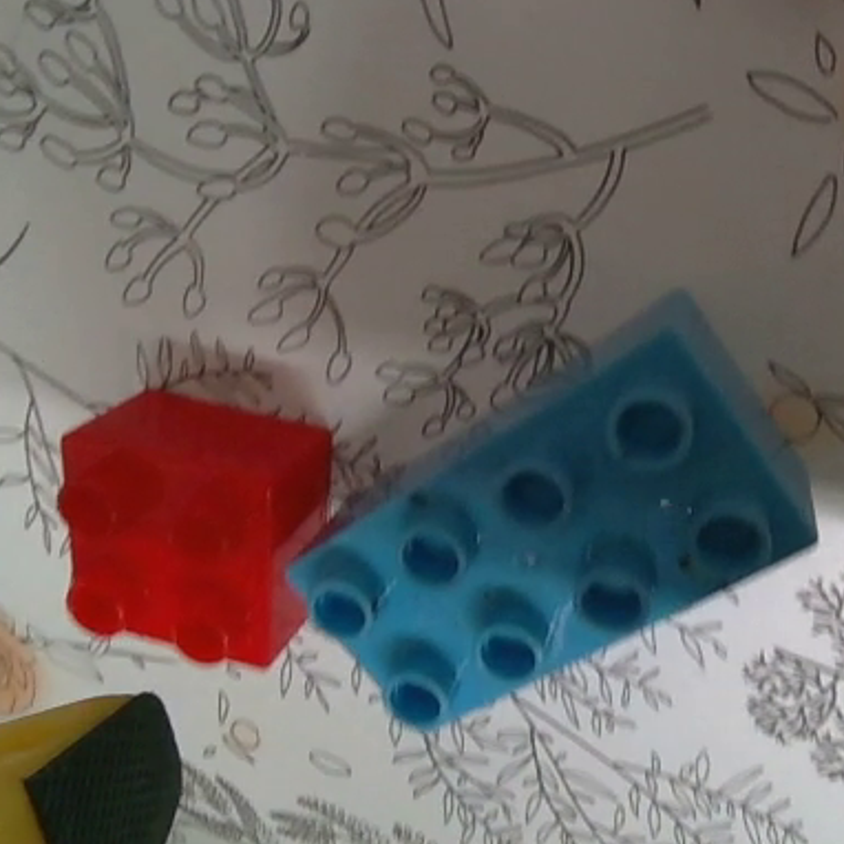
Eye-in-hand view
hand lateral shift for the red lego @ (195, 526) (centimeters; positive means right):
-5
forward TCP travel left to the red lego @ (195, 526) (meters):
0.03
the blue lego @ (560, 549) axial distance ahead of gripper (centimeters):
2
